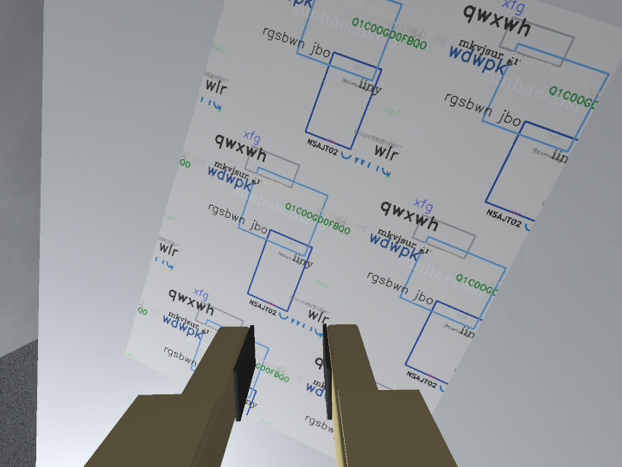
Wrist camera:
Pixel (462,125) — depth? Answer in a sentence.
That's 8.7 inches.

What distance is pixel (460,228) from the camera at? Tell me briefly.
Looks like 9.1 inches.

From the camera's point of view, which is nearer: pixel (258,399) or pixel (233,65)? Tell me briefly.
Pixel (233,65).

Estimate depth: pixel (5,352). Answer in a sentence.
I'd estimate 25.4 inches.

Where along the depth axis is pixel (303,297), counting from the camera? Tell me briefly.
About 10.2 inches from the camera.

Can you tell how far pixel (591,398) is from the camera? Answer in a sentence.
It's about 9.2 inches away.

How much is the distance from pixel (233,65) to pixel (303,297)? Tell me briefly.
5.8 inches

